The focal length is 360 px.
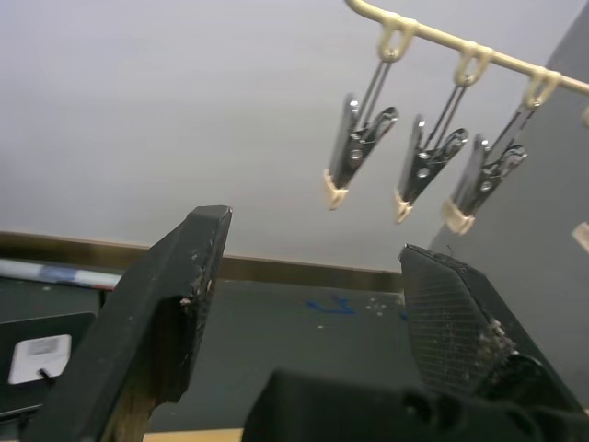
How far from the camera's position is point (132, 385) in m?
0.06

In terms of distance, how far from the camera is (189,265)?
0.222ft

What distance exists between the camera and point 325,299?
932 mm

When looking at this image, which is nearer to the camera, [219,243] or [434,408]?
[434,408]

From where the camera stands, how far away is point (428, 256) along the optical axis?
0.10m

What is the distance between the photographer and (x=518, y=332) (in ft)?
0.22

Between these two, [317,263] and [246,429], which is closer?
[246,429]

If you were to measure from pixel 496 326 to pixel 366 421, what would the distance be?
1.37 inches

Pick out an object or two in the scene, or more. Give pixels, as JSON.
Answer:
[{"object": "floor", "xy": [285, 345]}, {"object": "clips", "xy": [413, 171]}]

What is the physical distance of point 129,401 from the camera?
63 mm

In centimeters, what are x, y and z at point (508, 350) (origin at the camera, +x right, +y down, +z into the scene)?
(3.8, 2.3, 6.3)

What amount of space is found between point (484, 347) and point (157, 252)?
6.7cm

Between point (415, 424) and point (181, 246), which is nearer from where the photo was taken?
point (415, 424)

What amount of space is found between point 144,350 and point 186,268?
17mm

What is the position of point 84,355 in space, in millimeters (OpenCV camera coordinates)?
(-39, 24, 65)

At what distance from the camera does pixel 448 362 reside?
0.246 ft

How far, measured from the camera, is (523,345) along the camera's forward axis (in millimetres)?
65
